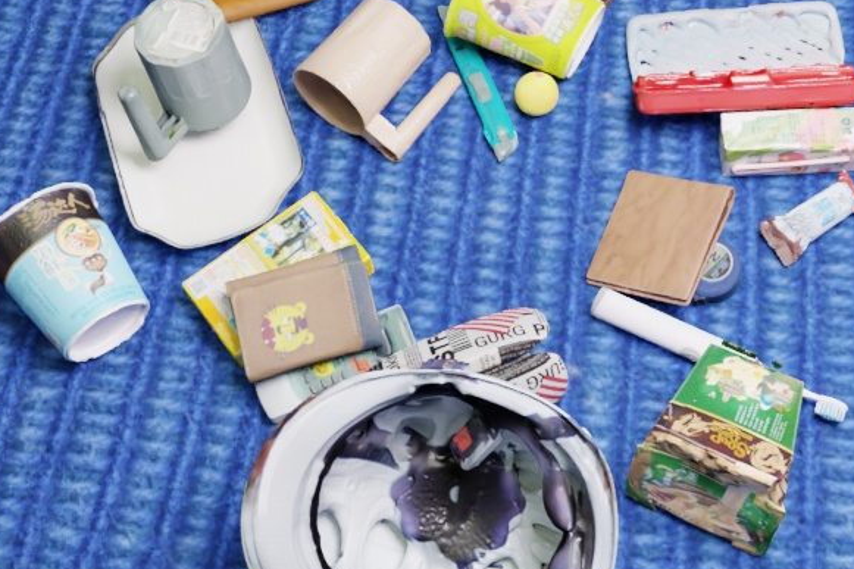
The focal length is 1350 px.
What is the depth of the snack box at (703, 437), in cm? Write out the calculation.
Opposite edges: (763, 362), (689, 524)
Physical size parallel to the image plane ~ 13.6 cm
Apparent size = sqrt((763 - 689)**2 + (524 - 362)**2) = 178 px
Depth = focal length * physical size / apparent size = 1350 * 13.6 / 178 = 103.1 cm
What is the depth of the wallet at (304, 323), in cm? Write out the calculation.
Opposite edges: (236, 331), (372, 290)
Physical size parallel to the image plane ~ 11.7 cm
Apparent size = sqrt((372 - 236)**2 + (331 - 290)**2) = 142 px
Depth = focal length * physical size / apparent size = 1350 * 11.7 / 142 = 111.2 cm
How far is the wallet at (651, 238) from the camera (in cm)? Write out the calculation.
Opposite edges: (684, 179), (635, 296)
Physical size parallel to the image plane ~ 10.9 cm
Apparent size = sqrt((684 - 635)**2 + (296 - 179)**2) = 127 px
Depth = focal length * physical size / apparent size = 1350 * 10.9 / 127 = 115.9 cm
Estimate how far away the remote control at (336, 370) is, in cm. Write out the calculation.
Opposite edges: (262, 408), (409, 320)
Physical size parallel to the image plane ~ 14.2 cm
Apparent size = sqrt((409 - 262)**2 + (408 - 320)**2) = 171 px
Depth = focal length * physical size / apparent size = 1350 * 14.2 / 171 = 112.1 cm
